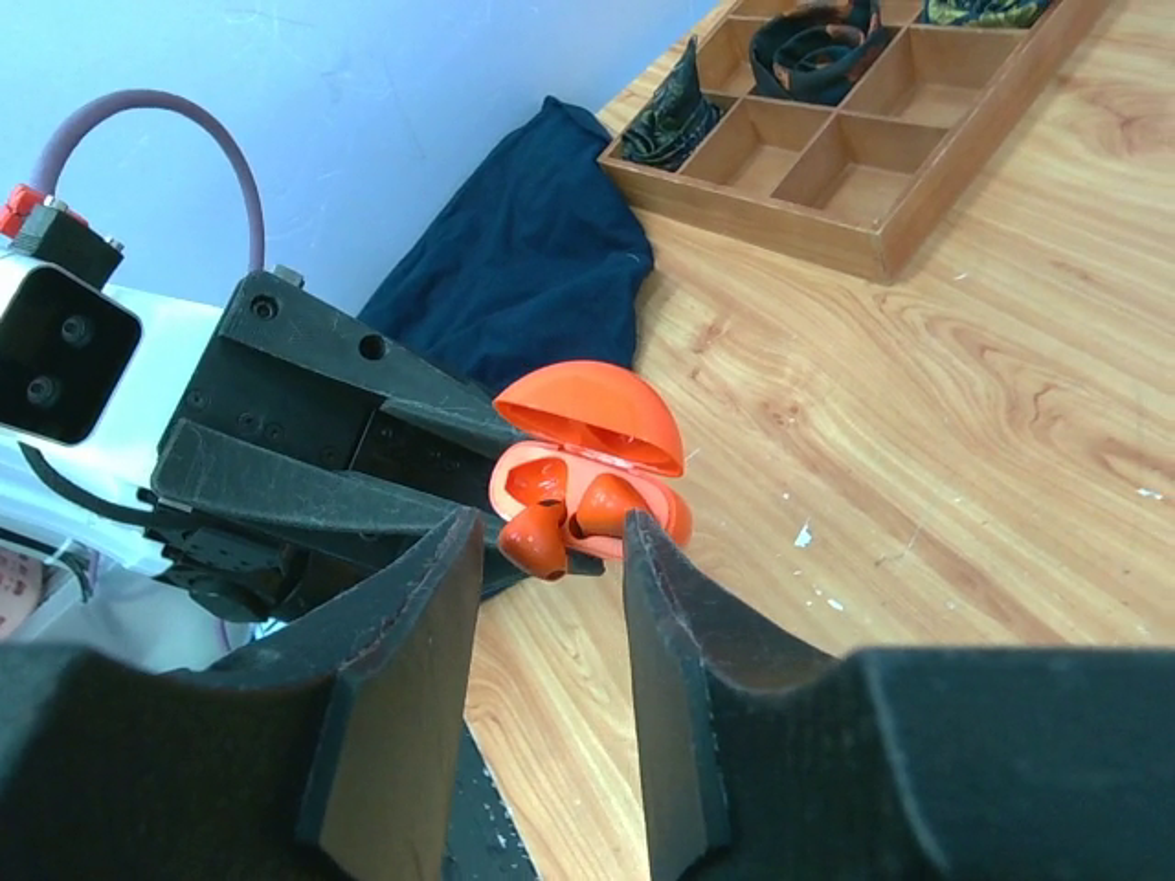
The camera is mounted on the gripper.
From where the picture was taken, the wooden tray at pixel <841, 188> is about 0.509 m away.
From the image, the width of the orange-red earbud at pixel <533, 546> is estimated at 0.014 m.
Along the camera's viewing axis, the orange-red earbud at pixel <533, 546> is 0.152 m out.
